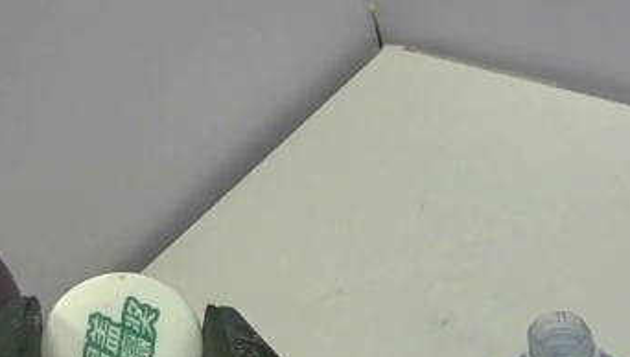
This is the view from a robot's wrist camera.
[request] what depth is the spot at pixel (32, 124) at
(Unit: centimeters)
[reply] Roughly 66.9 centimeters from the viewpoint.
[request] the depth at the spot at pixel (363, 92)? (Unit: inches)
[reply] 36.2 inches, roughly.
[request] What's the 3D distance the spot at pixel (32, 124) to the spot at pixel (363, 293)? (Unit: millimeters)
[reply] Looks like 324 millimeters.
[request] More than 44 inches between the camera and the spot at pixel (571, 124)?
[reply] no
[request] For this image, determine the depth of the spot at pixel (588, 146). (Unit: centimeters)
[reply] Roughly 77.6 centimeters from the viewpoint.
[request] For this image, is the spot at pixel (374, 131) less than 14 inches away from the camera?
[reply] no
